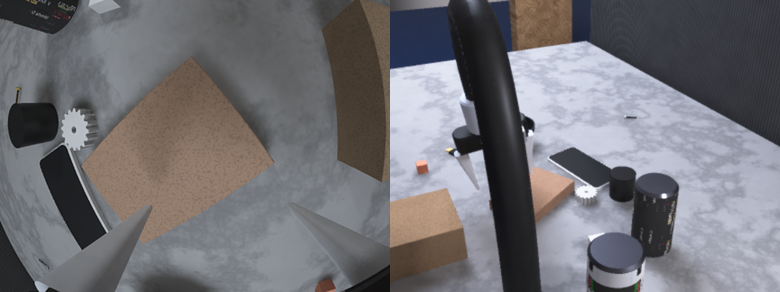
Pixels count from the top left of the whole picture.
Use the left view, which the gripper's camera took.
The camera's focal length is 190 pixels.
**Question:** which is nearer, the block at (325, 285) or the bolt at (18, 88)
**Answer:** The block.

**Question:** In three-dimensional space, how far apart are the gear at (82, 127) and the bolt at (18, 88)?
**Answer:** About 17.0 cm.

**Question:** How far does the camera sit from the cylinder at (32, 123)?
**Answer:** About 13.6 cm.

